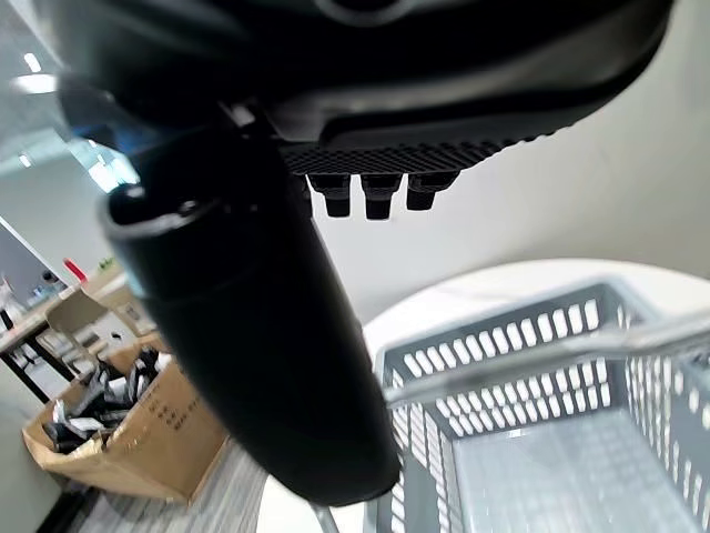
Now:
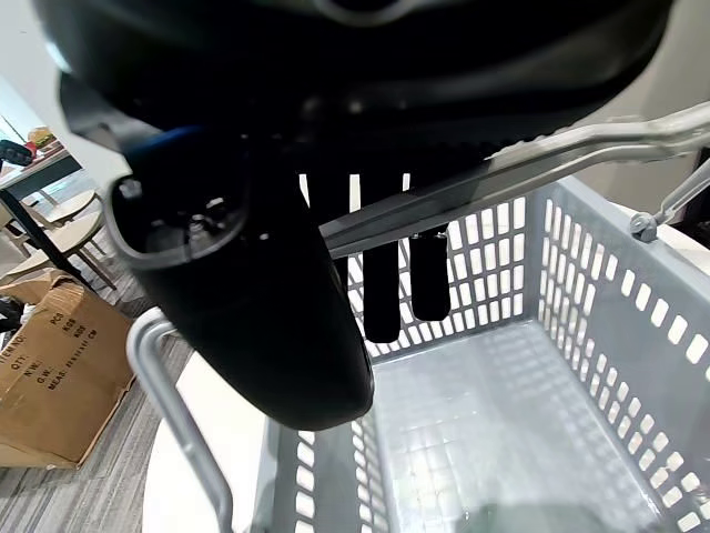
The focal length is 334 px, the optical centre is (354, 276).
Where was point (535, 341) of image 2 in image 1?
[625, 434]
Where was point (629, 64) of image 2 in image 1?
on the gripper
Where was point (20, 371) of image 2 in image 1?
[154, 413]
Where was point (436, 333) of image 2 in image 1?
[521, 418]
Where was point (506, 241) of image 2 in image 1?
[581, 339]
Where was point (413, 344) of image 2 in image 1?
[497, 427]
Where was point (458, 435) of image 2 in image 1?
[545, 528]
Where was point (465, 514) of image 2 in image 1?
out of view
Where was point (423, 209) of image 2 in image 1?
moved
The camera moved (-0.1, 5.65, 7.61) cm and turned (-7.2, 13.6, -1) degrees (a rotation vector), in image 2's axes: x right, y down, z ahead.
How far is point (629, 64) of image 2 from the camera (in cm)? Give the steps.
In image 1: it moves with the camera, so can't triangulate
Estimated depth ≈ 5.6 cm
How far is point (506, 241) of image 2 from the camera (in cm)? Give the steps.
In image 1: (581, 339)
Lens distortion: small
With the camera's turn undone = (581, 339) rotated by (7.2, -13.6, 1) degrees = (477, 294)
Shift in y = 294 − 241 = 53 px
Pixels from centre = 294 − 276 = 18 px
Depth = (focal length × move down − pixels from centre × move ahead) ÷ shift = (334 × 5.65 − 18 × 7.61) ÷ 53 = (1887.1 − 136.98) ÷ 53 = 1750.12 ÷ 53 = 33.0 cm
